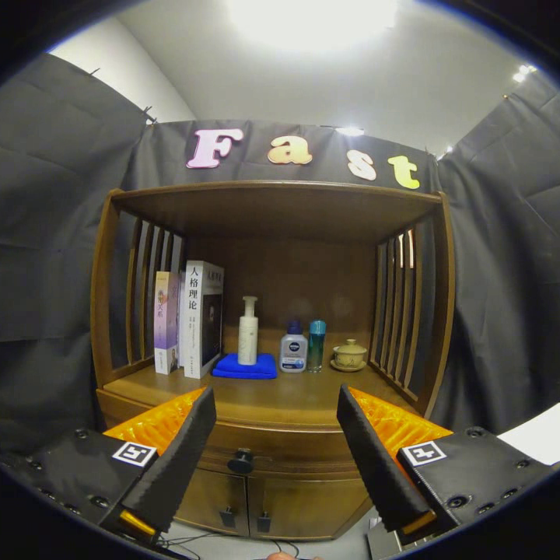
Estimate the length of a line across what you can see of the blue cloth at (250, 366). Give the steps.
True span: about 12.9 cm
Edge pixels: (215, 365), (275, 367)
Apparent span = sqrt((275 - 215)^2 + (367 - 365)^2) = 60 px
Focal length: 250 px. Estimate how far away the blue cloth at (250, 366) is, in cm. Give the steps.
Depth = focal length * true span / apparent span = 250 * 12.9 / 60 = 53.8 cm
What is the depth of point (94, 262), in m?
0.338
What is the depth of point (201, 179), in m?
1.127
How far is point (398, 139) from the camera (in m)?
1.851
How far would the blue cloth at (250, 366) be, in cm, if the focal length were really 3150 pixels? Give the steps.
Depth = focal length * true span / apparent span = 3150 * 12.9 / 60 = 677.2 cm
